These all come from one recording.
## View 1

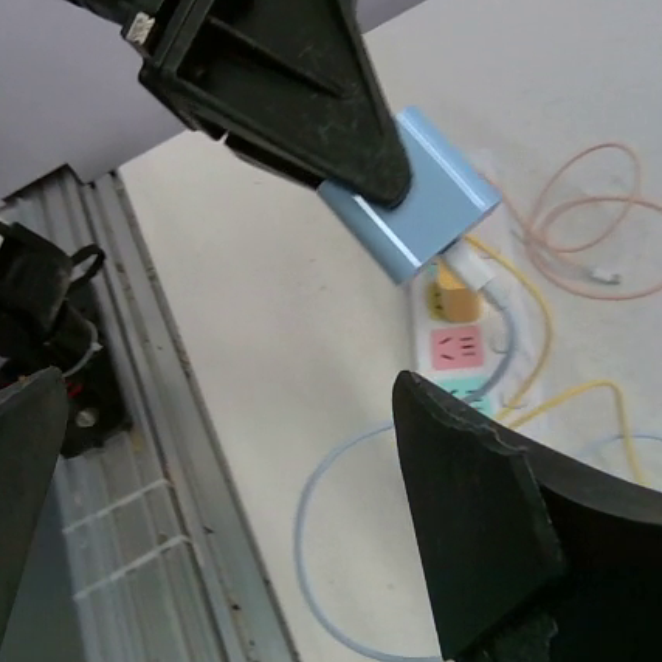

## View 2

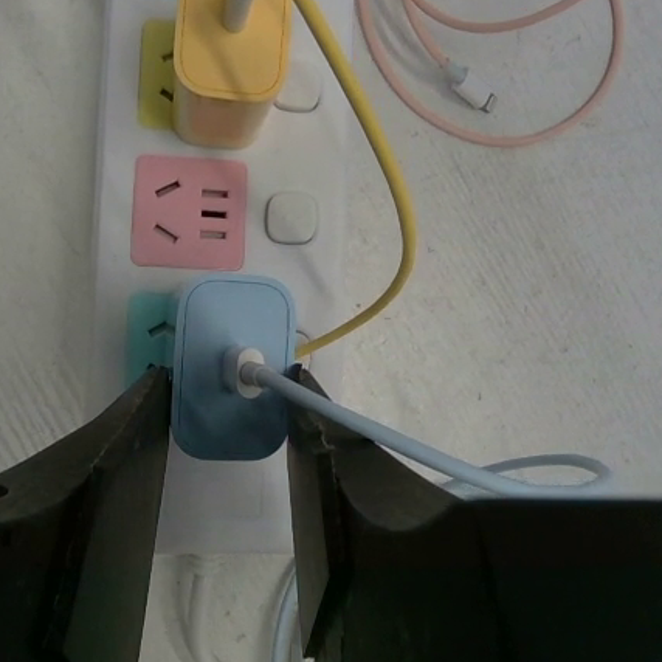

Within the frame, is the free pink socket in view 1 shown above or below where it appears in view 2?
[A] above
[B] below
B
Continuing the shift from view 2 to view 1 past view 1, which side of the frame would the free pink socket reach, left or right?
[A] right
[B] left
A
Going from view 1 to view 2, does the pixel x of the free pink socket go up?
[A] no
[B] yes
A
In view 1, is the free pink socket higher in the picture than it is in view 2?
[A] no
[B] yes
A
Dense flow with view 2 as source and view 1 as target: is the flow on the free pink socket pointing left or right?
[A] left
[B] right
B
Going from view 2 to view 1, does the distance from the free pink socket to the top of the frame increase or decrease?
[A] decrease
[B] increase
B
